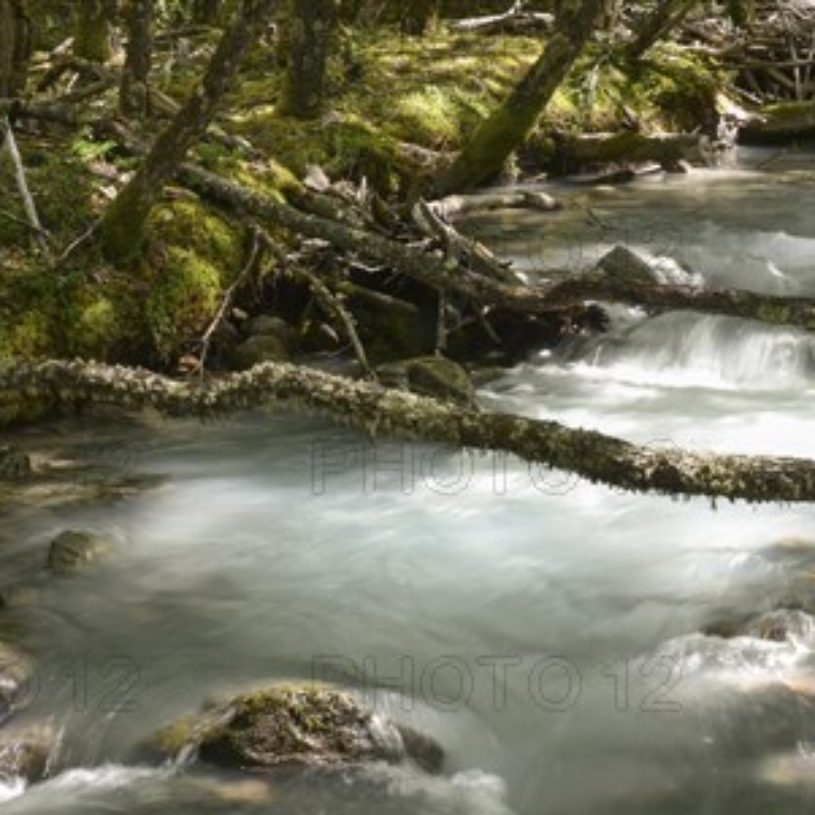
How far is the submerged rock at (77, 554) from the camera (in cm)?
629.7
